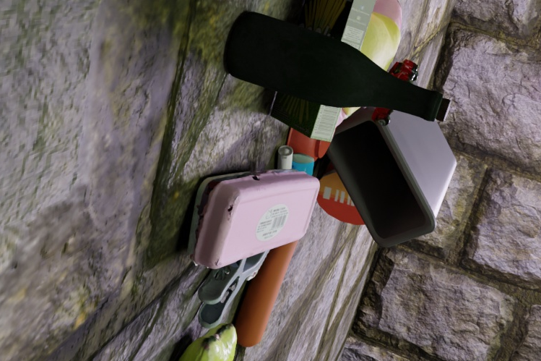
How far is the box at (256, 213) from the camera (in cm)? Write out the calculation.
Edge pixels: (197, 232), (319, 190)
Actual size: about 12.3 cm
Apparent size = sqrt((319 - 197)^2 + (232 - 190)^2) = 129 px
Focal length: about 660 px
Distance = focal length * actual size / apparent size = 660 * 12.3 / 129 = 62.9 cm
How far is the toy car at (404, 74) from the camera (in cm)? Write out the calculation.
Edge pixels: (413, 61), (371, 120)
Actual size: about 8.9 cm
Apparent size = sqrt((413 - 371)^2 + (120 - 61)^2) = 72 px
Distance = focal length * actual size / apparent size = 660 * 8.9 / 72 = 81.6 cm
